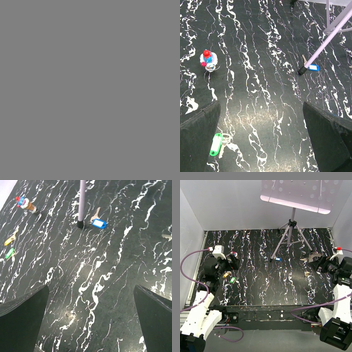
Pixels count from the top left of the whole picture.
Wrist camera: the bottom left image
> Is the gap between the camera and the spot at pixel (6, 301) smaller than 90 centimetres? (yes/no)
yes
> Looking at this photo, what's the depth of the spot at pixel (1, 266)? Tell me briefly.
The estimated depth of the spot at pixel (1, 266) from the camera is 61.1 centimetres.
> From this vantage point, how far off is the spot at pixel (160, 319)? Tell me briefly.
Measured from the camera, the spot at pixel (160, 319) is 9.0 centimetres away.
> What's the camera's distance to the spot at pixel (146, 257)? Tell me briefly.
Relative to the camera, the spot at pixel (146, 257) sits at a depth of 32.5 centimetres.
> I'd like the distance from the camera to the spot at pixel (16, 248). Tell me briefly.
The spot at pixel (16, 248) appears at a camera distance of 60.2 centimetres.
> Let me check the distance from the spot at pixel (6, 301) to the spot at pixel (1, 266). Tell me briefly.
distance from the spot at pixel (6, 301) to the spot at pixel (1, 266) is roughly 16.4 centimetres
